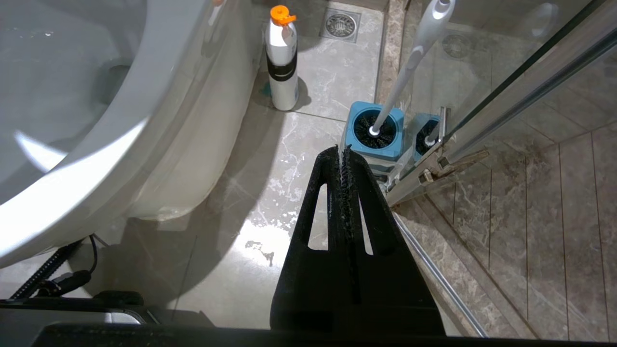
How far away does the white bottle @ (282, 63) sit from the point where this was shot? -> It's roughly 58.5 cm from the lens.
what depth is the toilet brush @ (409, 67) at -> Approximately 39.0 cm.
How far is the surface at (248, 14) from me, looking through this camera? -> The camera is 66.2 cm from the surface at (248, 14).
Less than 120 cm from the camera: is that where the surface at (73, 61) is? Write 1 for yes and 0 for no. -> 1
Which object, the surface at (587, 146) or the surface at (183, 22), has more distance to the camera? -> I'd go with the surface at (587, 146).
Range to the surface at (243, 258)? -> Depth: 65.5 cm.
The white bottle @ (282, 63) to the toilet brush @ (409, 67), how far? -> About 27.3 cm, straight-line.
